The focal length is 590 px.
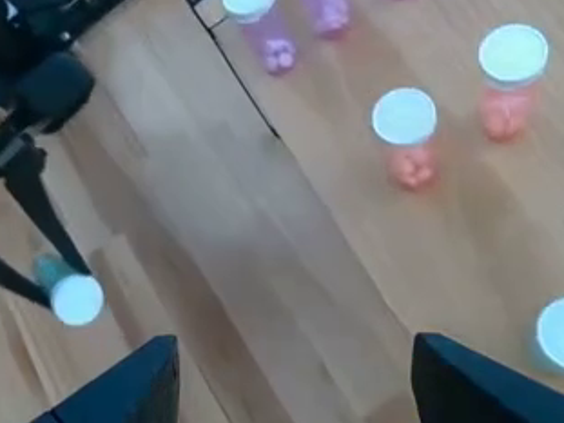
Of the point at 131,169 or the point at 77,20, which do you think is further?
the point at 77,20

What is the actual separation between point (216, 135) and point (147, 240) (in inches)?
4.31

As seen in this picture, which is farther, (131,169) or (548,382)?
(131,169)

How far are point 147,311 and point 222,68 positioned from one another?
22.6 centimetres

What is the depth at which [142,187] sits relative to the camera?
52.2 cm

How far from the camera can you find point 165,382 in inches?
3.40

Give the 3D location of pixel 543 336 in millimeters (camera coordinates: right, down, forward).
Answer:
(93, 45, 212)

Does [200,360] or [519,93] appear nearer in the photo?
[519,93]

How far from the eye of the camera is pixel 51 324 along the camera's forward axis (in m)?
0.503

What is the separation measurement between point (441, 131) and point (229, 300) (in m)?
0.228

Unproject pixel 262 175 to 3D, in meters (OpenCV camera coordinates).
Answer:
(-0.017, -0.029, 0.494)

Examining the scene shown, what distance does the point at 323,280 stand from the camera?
0.452 m

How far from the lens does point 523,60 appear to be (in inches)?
9.73

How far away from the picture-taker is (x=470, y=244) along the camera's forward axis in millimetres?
289

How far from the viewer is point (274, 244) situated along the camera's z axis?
1.547 feet

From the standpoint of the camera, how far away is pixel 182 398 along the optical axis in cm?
45.1

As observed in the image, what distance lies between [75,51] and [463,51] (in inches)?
16.21

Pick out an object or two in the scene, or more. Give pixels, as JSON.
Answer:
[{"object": "bottle", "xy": [66, 293]}]
